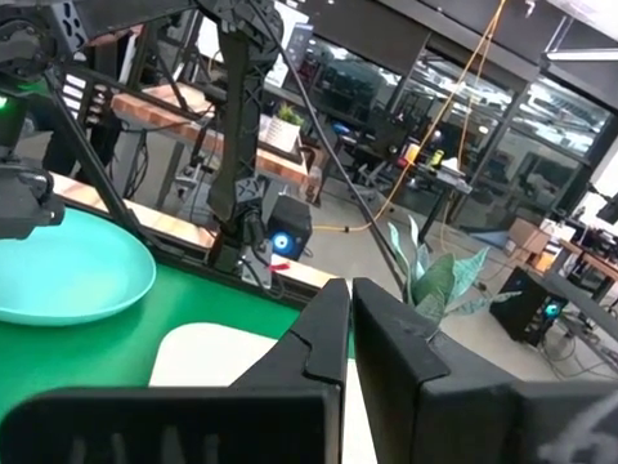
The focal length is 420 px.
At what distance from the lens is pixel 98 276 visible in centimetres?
55.1

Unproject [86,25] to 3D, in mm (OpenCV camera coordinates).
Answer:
(-196, -182, 370)

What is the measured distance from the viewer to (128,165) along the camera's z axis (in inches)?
65.88

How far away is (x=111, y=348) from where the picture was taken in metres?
0.46

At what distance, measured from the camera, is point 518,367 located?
8.409 ft

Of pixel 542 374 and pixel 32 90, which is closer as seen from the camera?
pixel 32 90

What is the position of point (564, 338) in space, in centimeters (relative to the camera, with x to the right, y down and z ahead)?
(200.0, 83.1, 318.8)

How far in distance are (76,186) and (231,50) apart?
39.3 cm

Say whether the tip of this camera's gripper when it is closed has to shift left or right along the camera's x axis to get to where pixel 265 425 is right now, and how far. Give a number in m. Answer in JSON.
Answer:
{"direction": "left", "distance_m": 0.017}

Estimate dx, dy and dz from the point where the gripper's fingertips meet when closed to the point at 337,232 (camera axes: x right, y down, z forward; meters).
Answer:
(0.226, -0.013, 3.312)

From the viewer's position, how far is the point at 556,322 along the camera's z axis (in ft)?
9.99

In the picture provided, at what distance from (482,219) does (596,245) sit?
140.6 centimetres

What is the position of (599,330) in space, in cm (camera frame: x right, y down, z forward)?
(204.5, 69.4, 285.8)

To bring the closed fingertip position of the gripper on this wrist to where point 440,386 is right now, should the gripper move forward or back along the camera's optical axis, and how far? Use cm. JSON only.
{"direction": "back", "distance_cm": 5.1}

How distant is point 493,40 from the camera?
12.464 ft

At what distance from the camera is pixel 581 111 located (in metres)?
4.05

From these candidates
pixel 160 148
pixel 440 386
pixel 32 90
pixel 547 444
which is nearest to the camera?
pixel 547 444

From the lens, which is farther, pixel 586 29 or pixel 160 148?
pixel 586 29

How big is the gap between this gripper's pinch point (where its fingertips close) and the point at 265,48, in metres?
0.48

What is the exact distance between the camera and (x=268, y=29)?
0.50m

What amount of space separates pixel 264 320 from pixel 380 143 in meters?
3.26

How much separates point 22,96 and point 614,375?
11.371 ft

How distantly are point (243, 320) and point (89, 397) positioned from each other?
57.4 centimetres

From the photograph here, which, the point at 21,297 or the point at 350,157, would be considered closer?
the point at 21,297

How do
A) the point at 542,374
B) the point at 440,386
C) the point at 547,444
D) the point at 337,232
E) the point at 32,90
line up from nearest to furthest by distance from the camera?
the point at 547,444 < the point at 440,386 < the point at 32,90 < the point at 542,374 < the point at 337,232

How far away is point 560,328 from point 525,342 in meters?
0.45

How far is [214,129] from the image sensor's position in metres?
1.53
